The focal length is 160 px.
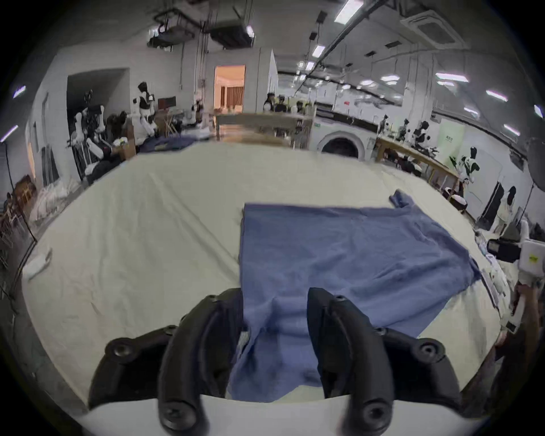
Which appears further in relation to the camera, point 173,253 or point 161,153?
point 161,153

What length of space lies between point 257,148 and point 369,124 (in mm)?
1018

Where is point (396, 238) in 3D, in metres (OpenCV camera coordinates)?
(0.292, 0.047, 0.307)

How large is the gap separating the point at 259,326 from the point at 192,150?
31.30 inches

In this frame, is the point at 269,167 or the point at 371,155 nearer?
the point at 269,167

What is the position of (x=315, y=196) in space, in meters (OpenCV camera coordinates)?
(0.115, -0.061, 0.427)

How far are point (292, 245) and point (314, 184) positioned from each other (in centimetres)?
27.8

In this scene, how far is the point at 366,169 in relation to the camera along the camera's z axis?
0.715 m

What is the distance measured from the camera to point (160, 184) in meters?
0.399

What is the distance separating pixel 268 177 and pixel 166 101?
5.292m

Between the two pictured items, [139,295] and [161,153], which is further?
[161,153]

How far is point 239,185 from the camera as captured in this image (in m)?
0.430

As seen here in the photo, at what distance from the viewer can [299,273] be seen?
0.751 ft

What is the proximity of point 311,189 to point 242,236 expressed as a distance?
0.270 metres

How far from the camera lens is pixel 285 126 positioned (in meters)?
1.283

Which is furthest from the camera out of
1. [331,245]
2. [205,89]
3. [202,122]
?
[205,89]

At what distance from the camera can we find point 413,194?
1.852ft

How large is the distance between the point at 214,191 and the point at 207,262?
21.7 cm

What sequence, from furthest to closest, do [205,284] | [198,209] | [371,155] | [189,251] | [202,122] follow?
[202,122], [371,155], [198,209], [189,251], [205,284]

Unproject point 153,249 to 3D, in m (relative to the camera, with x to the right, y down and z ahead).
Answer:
(-0.205, 0.054, 0.228)

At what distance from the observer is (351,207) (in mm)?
402

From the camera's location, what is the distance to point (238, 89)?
4680mm

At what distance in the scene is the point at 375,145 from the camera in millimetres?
1169
